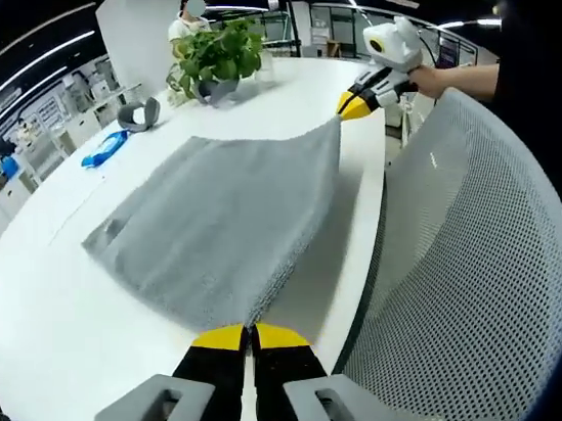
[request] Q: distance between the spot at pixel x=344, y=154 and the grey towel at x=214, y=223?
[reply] 0.264 meters.
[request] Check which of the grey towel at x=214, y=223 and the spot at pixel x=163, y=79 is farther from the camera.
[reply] The spot at pixel x=163, y=79.
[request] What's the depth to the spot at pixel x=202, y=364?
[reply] 0.062 meters.
